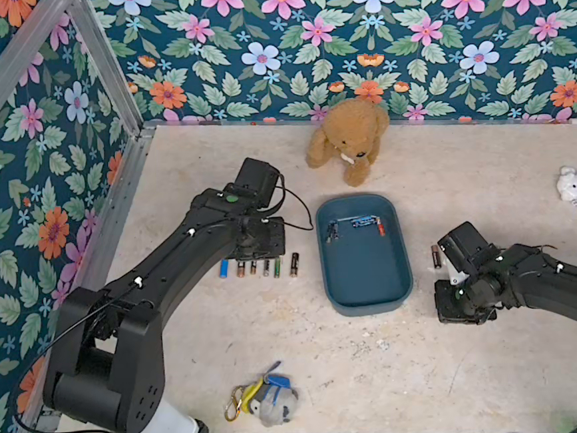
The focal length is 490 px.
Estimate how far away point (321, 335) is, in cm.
89.7
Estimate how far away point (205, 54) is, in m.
1.109
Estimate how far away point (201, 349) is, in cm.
88.3
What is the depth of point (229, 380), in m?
0.850
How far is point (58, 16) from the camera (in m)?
0.957
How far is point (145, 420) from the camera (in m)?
0.478
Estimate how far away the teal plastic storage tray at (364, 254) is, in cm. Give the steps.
Endpoints: (322, 260), (405, 249)
Physical span ≈ 16.7 cm
Apparent span = √((405 − 322)² + (260 − 249)²) = 84 px
Distance from the camera = focal length × physical span / apparent span = 490 × 16.7 / 84 = 97.4 cm
